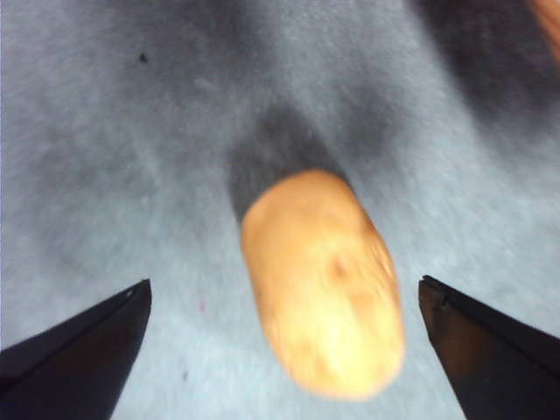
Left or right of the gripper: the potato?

right

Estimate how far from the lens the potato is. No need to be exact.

14 cm

